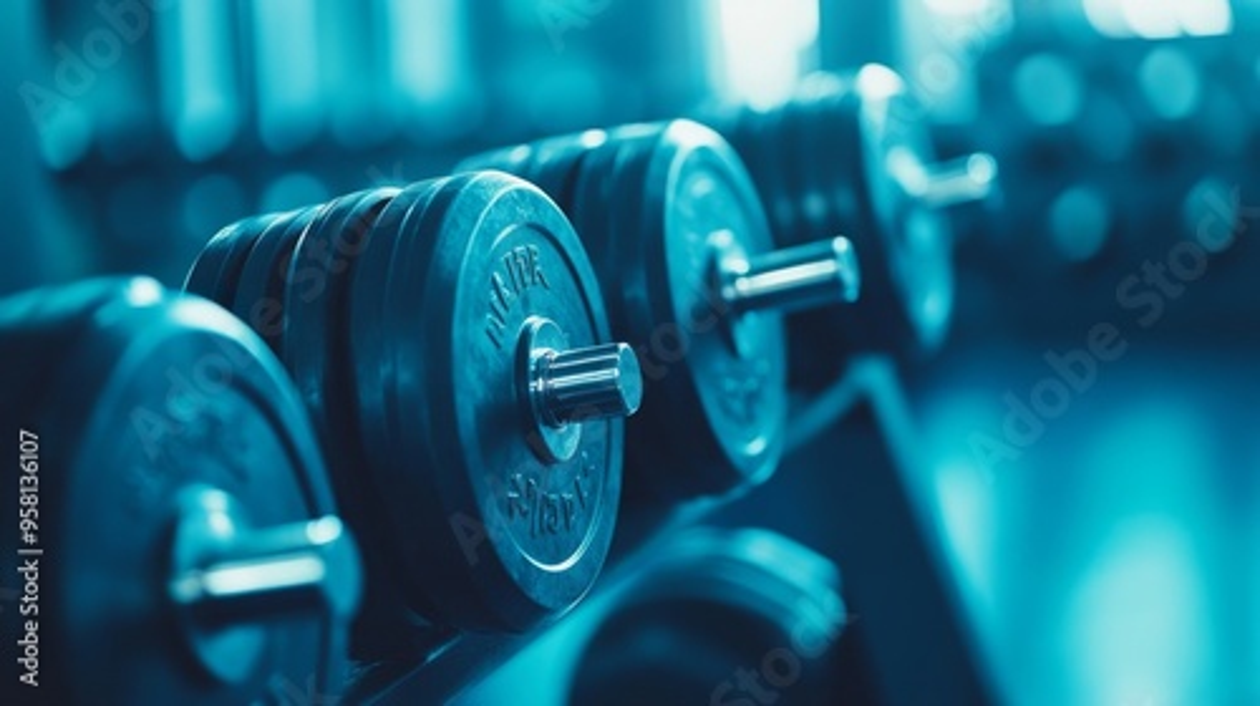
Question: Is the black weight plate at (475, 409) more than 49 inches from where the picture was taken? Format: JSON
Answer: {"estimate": false}

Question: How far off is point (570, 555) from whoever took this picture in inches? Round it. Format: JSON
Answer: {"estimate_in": 36}

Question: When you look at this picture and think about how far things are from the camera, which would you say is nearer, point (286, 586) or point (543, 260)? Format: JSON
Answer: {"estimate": "point (286, 586)"}

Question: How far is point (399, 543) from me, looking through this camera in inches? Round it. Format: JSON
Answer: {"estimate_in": 34}

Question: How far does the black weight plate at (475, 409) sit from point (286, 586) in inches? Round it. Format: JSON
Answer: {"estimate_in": 7}

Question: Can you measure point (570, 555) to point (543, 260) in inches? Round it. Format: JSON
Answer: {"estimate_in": 5}

